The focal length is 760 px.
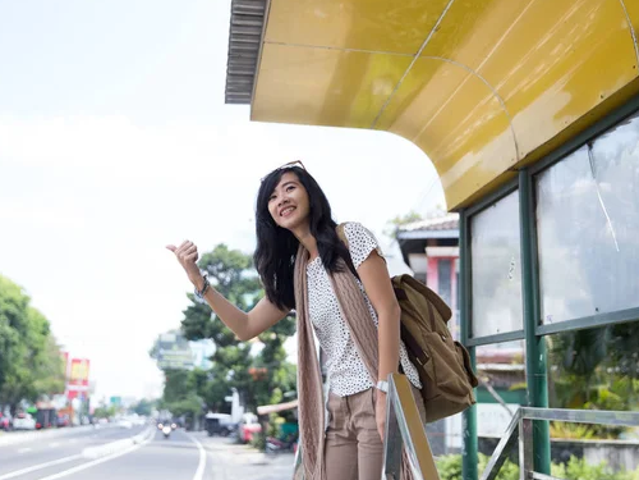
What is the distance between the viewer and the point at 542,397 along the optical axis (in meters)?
3.32

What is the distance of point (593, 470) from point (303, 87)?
7.92 meters

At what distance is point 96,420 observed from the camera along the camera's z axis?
7752 cm

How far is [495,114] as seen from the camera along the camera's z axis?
3.58 m

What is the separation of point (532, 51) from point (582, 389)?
9.59m

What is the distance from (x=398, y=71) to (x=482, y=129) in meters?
0.50

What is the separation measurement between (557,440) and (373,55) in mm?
9172

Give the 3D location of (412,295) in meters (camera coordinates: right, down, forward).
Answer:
(0.26, 0.15, 2.10)

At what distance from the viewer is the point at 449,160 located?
14.0ft

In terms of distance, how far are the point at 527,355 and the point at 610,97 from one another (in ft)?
4.17

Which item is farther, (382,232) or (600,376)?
(382,232)

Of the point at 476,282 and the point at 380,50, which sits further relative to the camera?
the point at 476,282

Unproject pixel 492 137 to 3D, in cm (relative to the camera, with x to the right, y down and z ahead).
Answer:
(83, -49, 366)

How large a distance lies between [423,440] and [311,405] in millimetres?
476

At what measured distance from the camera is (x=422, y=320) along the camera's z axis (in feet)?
6.77

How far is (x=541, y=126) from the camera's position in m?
3.17

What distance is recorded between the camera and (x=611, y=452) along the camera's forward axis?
462 inches

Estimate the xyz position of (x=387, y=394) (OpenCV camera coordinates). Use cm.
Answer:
(16, 37, 182)

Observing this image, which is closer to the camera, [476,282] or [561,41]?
[561,41]

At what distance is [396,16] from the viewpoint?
10.4 feet

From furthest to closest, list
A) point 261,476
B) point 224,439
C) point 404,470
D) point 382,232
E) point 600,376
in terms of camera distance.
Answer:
point 224,439, point 382,232, point 261,476, point 600,376, point 404,470

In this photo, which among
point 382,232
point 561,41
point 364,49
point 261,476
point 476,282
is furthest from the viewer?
point 382,232

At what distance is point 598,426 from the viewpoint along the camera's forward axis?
1230 cm
